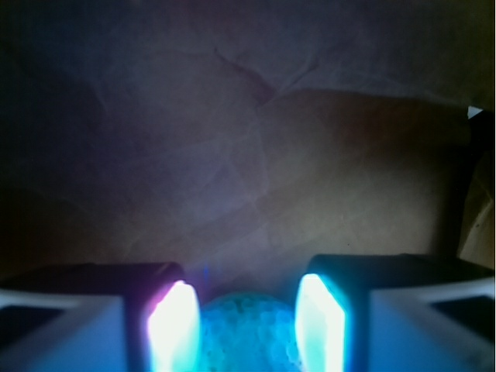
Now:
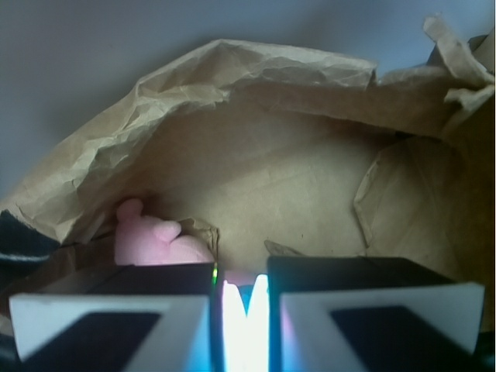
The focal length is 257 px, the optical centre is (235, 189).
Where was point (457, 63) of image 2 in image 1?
moved
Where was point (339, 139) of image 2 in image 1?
[386, 158]
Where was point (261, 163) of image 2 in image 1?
[250, 219]
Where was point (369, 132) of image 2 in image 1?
[429, 141]
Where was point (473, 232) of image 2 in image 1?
out of view
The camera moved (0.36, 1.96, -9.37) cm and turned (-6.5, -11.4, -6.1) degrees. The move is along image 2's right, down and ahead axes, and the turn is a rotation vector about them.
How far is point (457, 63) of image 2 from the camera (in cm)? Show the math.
Match in image 1: it moved, so can't triangulate
Depth ≈ 6.1 cm
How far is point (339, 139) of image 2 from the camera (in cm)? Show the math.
Match in image 1: (386, 158)
Lens distortion: small
With the camera's turn undone = (386, 158) rotated by (6.5, 11.4, 6.1) degrees = (474, 143)
Shift in x = 474 − 339 = 135 px
Pixels from centre = 474 − 235 = 239 px
Depth = (focal length × move right − pixels from centre × move ahead) ÷ shift = (257 × 0.36 − 239 × (-9.37)) ÷ 135 = (92.52 − (-2239.43)) ÷ 135 = 2331.95 ÷ 135 = 17.3 cm
